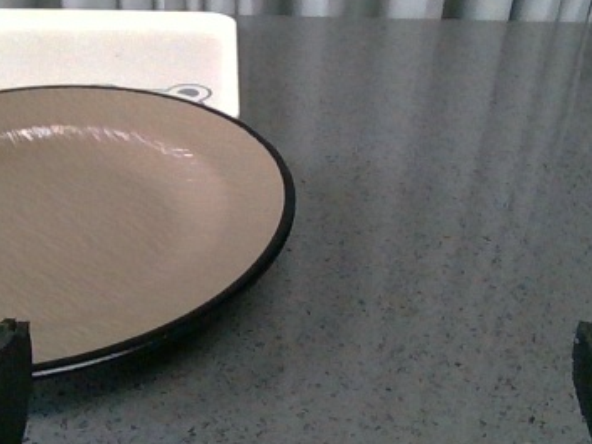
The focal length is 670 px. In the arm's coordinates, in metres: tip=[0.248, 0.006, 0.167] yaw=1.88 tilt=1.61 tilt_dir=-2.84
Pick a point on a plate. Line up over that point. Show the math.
Plate: pixel (15, 218)
Going straight down, the gripper lands: below the image
Gap right in the image ≈ -0.114 m
Gap up in the image ≈ 0.200 m
Image right, in the arm's axes = (cos(yaw), sin(yaw)) = (cos(1.88), sin(1.88)) = (-0.304, 0.953)
Image up, in the arm's axes = (-sin(yaw), cos(yaw)) = (-0.953, -0.304)
Move = gap right × image right + gap up × image up = -0.114 × (-0.304, 0.953) + 0.200 × (-0.953, -0.304) = (-0.156, -0.169) m
Target = tip + move = (0.248, 0.006) + (-0.156, -0.169) = (0.092, -0.163) m
Length of the move = √((-0.156)² + (-0.169)²) = 0.230 m
Lined up before the move (within 0.02 m)? 0.230 ≥ 0.02, so no
